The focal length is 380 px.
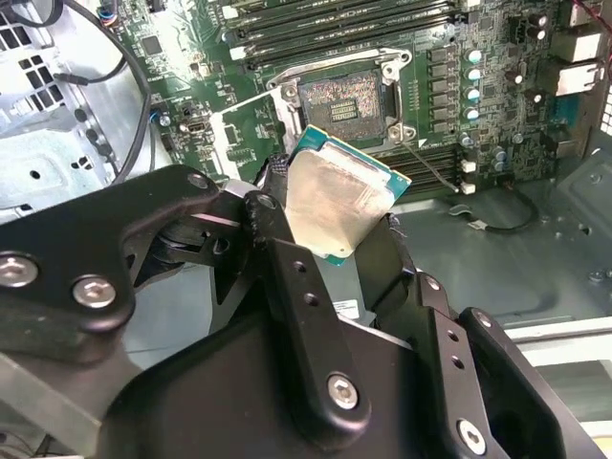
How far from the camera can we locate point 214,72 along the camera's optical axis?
268 millimetres

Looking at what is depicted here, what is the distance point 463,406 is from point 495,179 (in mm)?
282

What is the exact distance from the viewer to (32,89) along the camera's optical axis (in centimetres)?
25.7

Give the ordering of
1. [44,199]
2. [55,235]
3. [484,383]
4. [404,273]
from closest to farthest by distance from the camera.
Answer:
[55,235], [484,383], [404,273], [44,199]

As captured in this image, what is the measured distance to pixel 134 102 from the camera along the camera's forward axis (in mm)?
295

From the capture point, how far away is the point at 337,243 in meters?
0.158

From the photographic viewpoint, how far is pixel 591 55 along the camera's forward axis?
0.230 metres

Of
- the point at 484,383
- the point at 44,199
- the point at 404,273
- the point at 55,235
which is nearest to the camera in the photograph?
the point at 55,235

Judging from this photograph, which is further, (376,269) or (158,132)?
(158,132)

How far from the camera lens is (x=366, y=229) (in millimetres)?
153

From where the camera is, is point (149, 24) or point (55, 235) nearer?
point (55, 235)

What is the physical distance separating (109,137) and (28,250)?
28.8 centimetres

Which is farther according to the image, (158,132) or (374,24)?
(158,132)

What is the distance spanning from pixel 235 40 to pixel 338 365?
0.230 m

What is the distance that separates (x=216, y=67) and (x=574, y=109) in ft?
0.831

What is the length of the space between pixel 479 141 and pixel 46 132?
29.3cm

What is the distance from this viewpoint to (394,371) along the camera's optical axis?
8.2 centimetres

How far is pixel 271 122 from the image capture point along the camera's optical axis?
288mm

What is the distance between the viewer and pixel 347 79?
26.5 centimetres

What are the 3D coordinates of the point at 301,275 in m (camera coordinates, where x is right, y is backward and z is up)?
(-0.001, -0.085, -0.011)

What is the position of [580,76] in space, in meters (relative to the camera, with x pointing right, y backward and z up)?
(0.174, -0.236, 0.096)

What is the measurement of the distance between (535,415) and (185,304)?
246 millimetres

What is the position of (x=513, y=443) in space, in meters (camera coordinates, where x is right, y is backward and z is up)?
(0.048, -0.086, -0.049)
